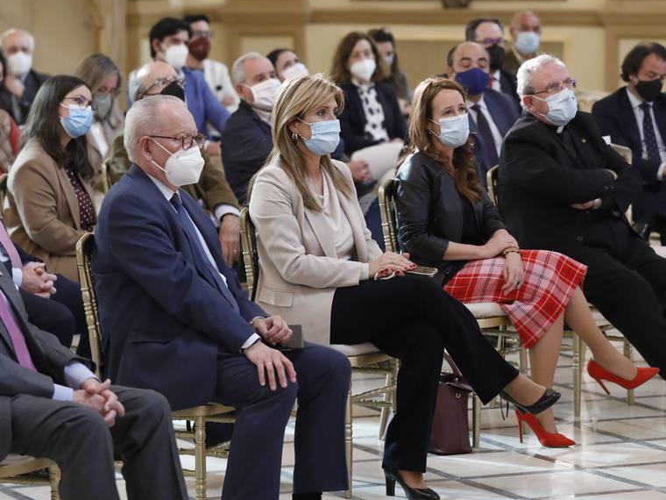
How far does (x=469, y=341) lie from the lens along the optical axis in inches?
360

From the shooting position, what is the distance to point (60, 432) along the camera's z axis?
6763 mm

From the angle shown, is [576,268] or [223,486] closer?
[223,486]

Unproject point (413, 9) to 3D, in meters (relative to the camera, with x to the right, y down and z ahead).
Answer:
(0.63, -1.89, 23.83)

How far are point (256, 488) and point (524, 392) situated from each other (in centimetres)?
188

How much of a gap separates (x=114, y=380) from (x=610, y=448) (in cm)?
260

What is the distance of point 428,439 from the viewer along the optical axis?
9031 mm

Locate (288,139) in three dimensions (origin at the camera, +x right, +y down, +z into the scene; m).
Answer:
(-0.13, -0.33, 9.13)

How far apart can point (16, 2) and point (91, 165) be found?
11.7 m

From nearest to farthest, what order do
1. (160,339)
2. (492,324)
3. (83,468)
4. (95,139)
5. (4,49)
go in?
(83,468) < (160,339) < (492,324) < (95,139) < (4,49)

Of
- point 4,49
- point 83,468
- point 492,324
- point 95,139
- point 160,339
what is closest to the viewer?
point 83,468

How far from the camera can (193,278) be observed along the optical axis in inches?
312

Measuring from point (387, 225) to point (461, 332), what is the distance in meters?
1.10

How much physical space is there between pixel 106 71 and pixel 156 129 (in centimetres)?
481

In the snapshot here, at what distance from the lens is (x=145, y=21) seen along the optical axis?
23056 millimetres

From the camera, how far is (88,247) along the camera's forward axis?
325 inches

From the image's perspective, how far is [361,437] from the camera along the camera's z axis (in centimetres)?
1049

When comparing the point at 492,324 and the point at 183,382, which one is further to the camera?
the point at 492,324

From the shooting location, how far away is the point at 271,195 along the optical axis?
894 cm

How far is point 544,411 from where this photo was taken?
10265 millimetres

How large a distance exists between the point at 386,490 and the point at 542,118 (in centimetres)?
229

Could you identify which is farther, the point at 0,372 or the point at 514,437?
the point at 514,437

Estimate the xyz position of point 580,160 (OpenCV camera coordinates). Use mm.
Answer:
(904, -328, 11117)
